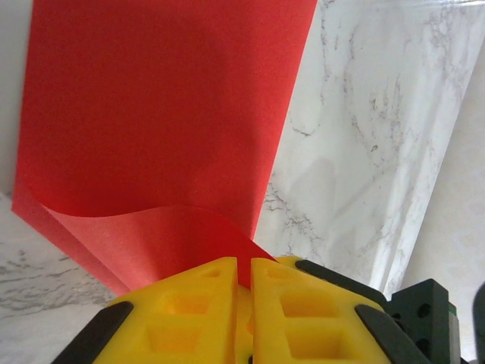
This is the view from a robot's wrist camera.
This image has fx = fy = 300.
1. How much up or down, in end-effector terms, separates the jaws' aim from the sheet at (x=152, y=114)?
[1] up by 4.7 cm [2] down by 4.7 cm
1
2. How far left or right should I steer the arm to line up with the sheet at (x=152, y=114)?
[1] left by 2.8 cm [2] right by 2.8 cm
1
